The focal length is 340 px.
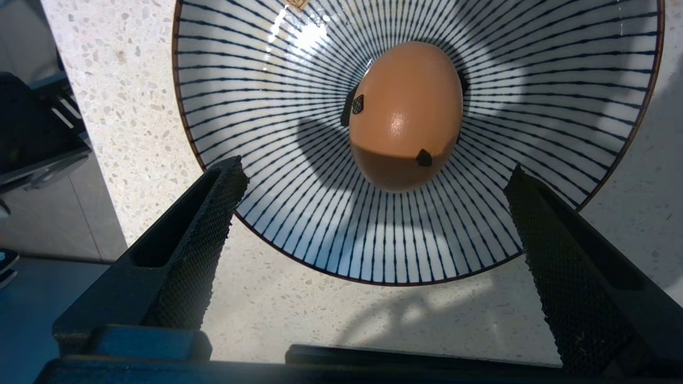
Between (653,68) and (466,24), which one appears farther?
(466,24)

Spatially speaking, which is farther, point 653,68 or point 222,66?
point 222,66

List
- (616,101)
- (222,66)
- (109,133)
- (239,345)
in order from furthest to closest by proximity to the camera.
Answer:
(239,345)
(109,133)
(222,66)
(616,101)

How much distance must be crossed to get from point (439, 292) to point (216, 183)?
16.5 centimetres

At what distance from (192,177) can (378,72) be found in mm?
127

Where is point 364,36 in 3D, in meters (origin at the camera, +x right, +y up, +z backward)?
(0.010, 0.065, -0.145)

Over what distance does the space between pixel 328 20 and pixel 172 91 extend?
8.9cm

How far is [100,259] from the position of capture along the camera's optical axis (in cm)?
139.7

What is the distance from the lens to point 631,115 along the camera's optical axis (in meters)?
0.12

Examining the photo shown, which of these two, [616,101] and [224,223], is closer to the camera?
[224,223]

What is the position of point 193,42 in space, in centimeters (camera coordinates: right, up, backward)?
(-6.0, 6.0, -13.7)

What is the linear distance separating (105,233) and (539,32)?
158.6cm

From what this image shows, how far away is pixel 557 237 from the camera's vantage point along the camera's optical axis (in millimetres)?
88

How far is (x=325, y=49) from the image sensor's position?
5.87 inches

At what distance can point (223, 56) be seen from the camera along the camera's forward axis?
0.15 meters

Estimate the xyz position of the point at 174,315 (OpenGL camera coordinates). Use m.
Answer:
(-0.036, -0.027, -0.074)

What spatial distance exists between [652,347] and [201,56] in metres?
0.16

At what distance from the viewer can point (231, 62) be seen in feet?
0.50

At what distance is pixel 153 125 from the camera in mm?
184

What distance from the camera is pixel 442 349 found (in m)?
0.24

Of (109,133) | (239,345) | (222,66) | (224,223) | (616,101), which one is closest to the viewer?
(224,223)

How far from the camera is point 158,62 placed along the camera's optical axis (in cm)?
16.8

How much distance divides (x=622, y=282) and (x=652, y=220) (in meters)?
0.14
